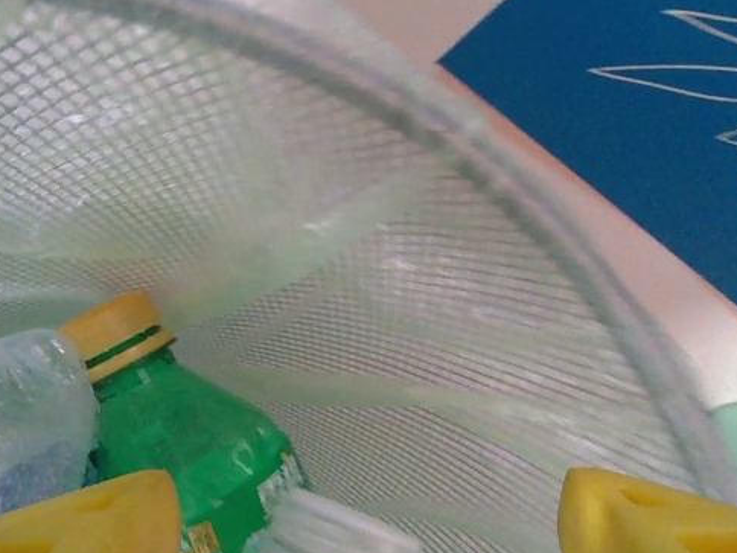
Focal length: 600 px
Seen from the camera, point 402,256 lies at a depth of 13.2 cm.
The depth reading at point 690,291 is 44.6 cm.
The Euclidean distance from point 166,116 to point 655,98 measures 29.5 cm.
